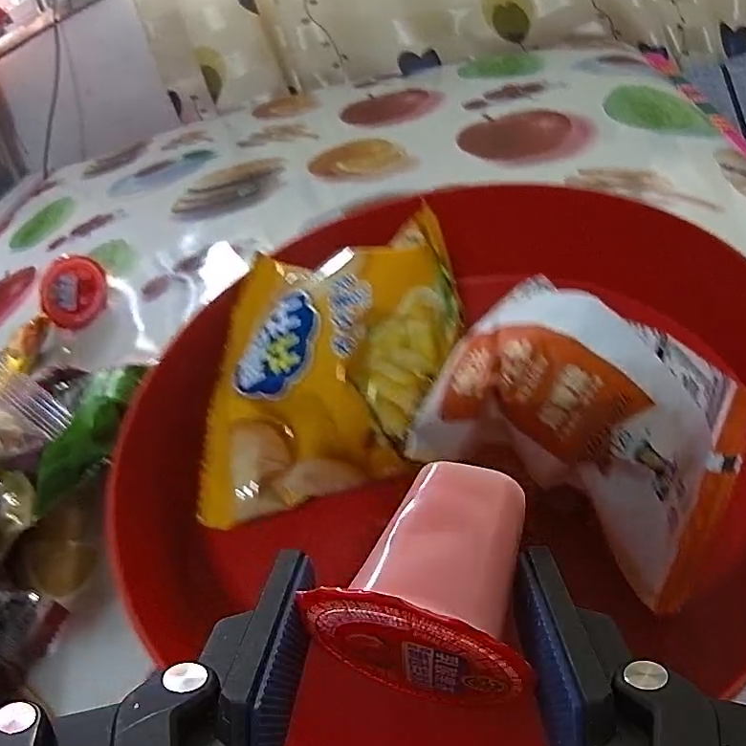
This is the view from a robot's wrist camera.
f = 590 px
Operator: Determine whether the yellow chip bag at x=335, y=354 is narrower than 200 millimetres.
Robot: yes
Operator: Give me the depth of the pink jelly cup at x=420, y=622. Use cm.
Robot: ~9.1 centimetres
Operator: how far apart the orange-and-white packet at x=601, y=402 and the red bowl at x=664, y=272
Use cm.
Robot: ~10.4 centimetres
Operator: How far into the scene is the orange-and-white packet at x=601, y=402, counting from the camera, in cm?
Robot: ~13.7 centimetres
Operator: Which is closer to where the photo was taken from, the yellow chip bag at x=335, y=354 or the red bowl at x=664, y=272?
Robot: the yellow chip bag
